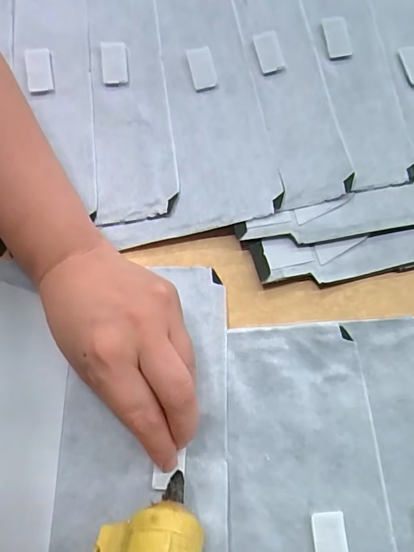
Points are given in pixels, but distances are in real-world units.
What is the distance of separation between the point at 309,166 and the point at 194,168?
85 millimetres

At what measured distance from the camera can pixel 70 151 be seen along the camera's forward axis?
0.321 m

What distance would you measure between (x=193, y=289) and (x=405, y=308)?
0.151 m

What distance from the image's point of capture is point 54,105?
0.326 m

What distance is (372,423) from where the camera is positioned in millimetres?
269

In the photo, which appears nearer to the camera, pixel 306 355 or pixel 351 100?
pixel 306 355

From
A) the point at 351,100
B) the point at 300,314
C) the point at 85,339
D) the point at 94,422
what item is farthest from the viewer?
the point at 351,100

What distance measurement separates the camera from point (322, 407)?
0.275 m

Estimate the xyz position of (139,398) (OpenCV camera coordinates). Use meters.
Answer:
(-0.036, 0.065, 0.231)

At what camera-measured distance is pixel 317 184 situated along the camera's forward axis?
12.53 inches

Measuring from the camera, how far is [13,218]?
258 mm

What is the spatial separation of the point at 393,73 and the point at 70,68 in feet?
0.832

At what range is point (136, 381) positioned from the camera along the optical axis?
23.1 centimetres

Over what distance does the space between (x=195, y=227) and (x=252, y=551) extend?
0.208 meters

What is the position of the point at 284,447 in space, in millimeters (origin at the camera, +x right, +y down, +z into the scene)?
(49, 107, 272)

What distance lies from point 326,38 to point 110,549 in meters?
0.377

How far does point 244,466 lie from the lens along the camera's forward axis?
0.266 meters

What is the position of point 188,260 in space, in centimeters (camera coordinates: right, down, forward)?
(-1.3, -1.1, 31.5)

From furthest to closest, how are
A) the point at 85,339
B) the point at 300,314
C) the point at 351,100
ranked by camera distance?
the point at 351,100 > the point at 300,314 > the point at 85,339

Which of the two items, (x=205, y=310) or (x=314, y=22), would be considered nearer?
(x=205, y=310)

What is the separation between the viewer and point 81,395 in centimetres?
27.9

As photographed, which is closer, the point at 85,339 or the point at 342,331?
the point at 85,339

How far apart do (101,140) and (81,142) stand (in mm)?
15
